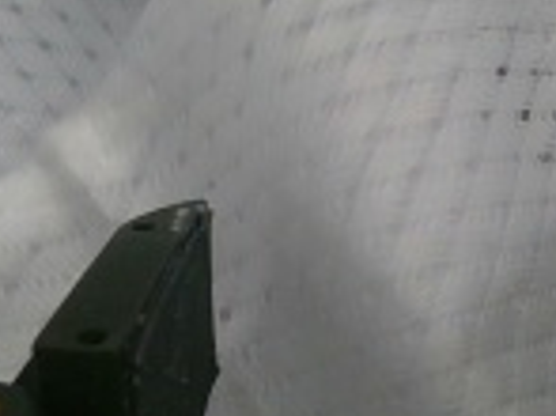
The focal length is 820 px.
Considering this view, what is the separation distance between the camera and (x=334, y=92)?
0.336 feet

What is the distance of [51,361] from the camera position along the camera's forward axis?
0.07 meters

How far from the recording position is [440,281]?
0.317 ft

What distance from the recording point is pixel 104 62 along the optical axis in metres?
0.14

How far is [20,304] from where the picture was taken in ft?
0.40

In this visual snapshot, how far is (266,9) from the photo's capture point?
108mm

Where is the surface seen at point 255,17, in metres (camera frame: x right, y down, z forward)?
(-0.003, -0.025, 0.109)

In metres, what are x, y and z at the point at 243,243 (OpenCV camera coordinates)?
(-0.004, 0.005, 0.112)

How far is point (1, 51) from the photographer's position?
0.14 metres

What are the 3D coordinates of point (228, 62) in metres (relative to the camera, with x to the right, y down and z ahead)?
(-0.006, -0.019, 0.112)

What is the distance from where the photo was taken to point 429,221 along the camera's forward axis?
9.8 cm

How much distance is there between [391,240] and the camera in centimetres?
9.7
